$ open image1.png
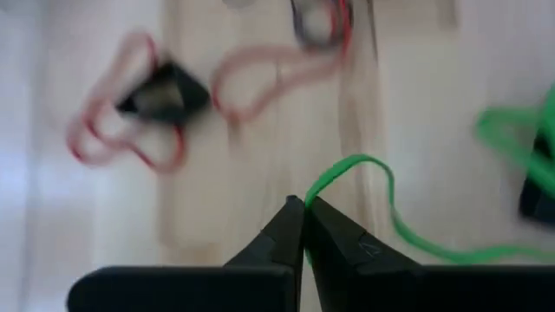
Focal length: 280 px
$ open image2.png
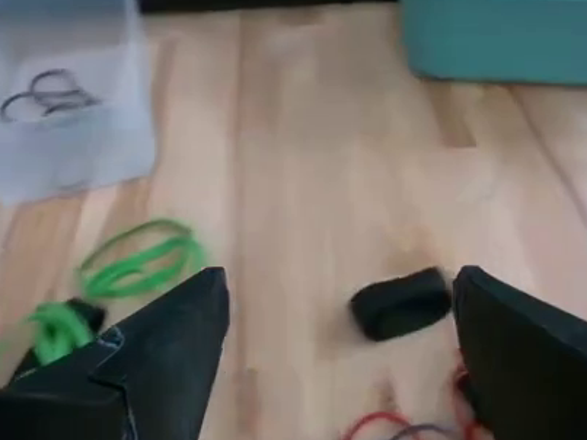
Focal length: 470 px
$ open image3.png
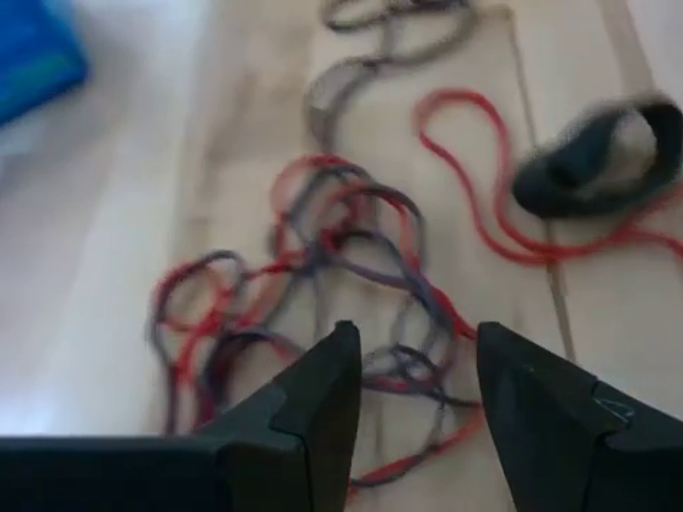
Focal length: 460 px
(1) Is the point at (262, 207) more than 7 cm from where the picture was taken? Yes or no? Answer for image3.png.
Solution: yes
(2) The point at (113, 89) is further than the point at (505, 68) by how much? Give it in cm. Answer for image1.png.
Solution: 4.2 cm
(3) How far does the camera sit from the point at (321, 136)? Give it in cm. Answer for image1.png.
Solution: 15.4 cm
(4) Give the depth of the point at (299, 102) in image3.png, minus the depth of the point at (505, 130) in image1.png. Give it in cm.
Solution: 5.8 cm
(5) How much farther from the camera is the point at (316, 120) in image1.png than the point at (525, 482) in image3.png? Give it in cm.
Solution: 7.9 cm
